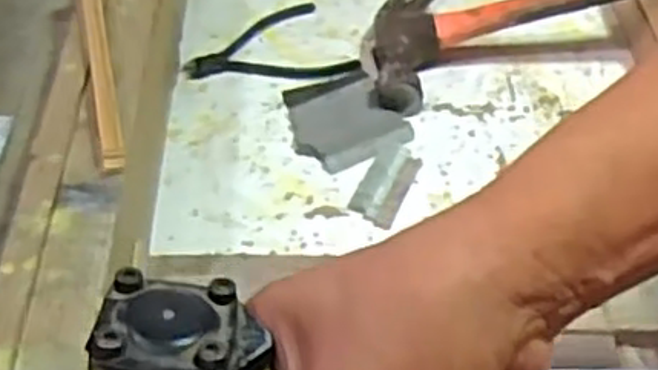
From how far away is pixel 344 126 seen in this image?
0.624 meters

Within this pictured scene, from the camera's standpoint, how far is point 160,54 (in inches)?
21.69

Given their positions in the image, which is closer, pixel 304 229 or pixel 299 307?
pixel 299 307

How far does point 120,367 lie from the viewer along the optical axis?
0.269 metres

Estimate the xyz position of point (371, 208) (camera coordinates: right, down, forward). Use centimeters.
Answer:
(2.5, 1.4, 57.7)

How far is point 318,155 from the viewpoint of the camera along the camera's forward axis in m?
0.606

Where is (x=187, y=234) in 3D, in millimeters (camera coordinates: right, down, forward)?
(-81, 28, 559)

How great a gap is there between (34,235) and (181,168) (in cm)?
17.1

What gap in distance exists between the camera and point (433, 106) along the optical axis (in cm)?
64.6

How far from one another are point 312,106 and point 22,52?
0.605 ft

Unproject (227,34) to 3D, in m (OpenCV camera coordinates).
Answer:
(-0.074, -0.109, 0.703)

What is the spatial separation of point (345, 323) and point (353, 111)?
14.66 inches

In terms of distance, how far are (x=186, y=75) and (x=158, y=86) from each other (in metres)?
0.137

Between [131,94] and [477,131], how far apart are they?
23.3 cm

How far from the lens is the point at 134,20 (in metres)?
0.559

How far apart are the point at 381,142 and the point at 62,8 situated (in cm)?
22.6

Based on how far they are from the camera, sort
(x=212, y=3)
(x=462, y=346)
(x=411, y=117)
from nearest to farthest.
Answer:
(x=462, y=346) < (x=411, y=117) < (x=212, y=3)

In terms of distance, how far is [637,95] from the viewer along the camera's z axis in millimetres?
291

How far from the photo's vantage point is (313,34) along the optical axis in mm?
701

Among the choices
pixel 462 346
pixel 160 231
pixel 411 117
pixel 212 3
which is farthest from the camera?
pixel 212 3

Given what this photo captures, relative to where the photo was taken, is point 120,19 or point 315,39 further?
point 315,39

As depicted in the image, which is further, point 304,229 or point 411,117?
point 411,117

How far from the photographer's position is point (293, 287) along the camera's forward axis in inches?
11.64
